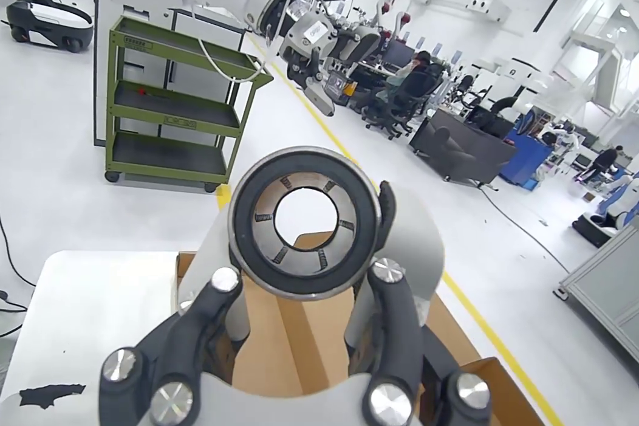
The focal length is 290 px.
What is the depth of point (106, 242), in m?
1.21
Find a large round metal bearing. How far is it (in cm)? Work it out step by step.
Pixel: (302, 169)
Edges: (289, 297), (317, 148)
Size in the image = √((317 − 289)² + (297 − 148)²) = 152 px
Actual size ≈ 5.1 cm
Distance = focal length × actual size / size in the image = 290 × 5.1 / 152 = 9.7 cm
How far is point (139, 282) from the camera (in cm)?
53.8
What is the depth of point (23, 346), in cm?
40.2
